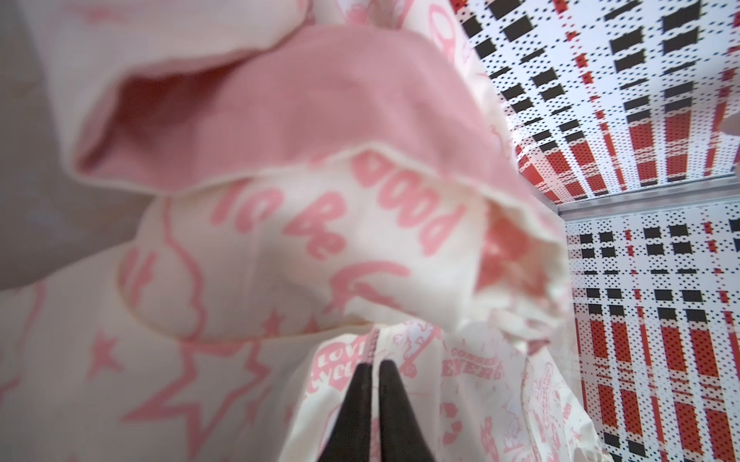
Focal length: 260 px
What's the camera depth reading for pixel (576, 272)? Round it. about 57 cm
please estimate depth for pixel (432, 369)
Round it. about 17 cm
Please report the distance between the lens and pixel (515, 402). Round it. about 23 cm
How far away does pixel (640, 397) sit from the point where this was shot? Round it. about 47 cm
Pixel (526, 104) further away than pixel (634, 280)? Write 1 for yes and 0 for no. 0
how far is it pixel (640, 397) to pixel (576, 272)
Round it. about 23 cm
